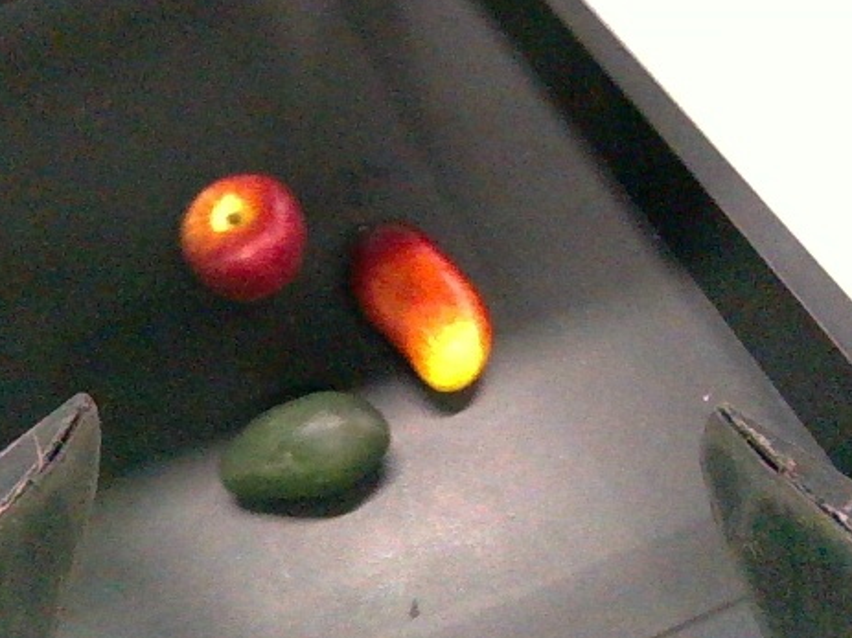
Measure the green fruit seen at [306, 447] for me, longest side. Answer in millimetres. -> around 89 millimetres
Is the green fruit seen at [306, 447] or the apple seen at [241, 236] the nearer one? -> the green fruit
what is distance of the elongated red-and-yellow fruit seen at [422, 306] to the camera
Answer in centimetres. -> around 43.4 centimetres
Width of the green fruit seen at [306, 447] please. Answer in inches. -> around 2.0 inches
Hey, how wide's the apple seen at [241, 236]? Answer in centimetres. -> around 7.9 centimetres
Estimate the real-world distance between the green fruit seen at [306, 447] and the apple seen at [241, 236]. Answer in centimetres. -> around 13.8 centimetres
